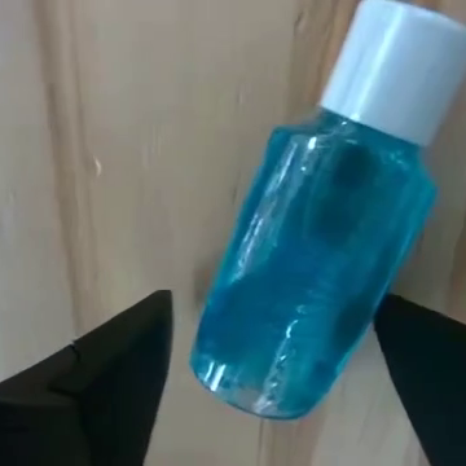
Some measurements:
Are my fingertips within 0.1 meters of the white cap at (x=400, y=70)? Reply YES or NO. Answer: YES
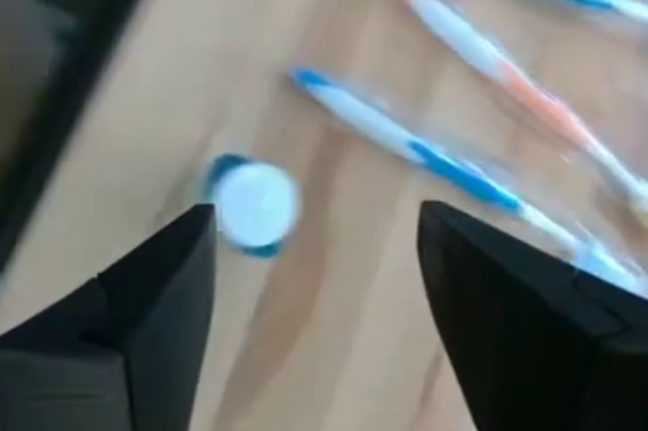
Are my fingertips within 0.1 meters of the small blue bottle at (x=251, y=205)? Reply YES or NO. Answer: YES
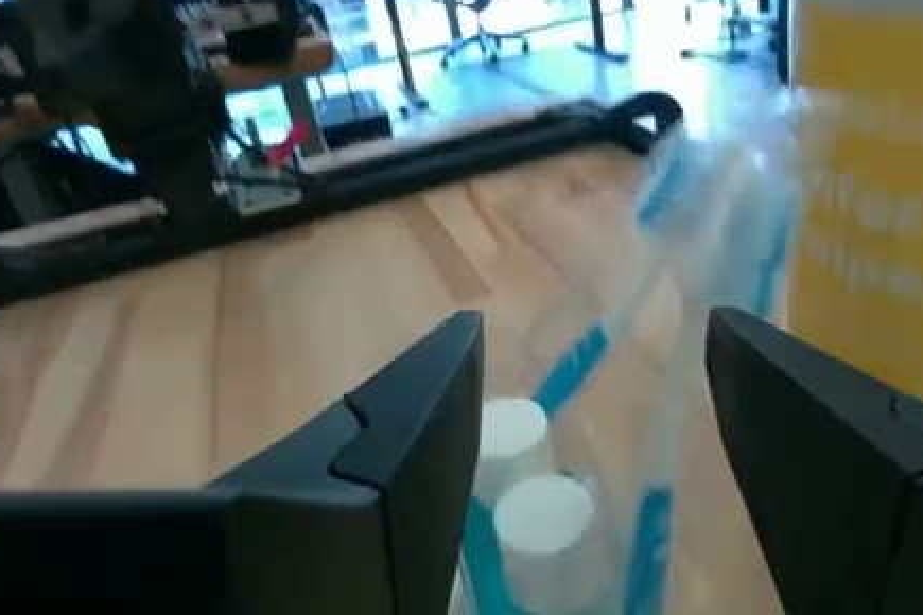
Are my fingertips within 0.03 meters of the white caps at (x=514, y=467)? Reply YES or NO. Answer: NO
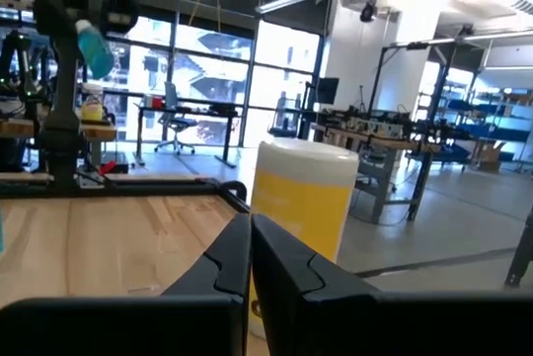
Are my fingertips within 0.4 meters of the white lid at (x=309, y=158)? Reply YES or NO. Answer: YES
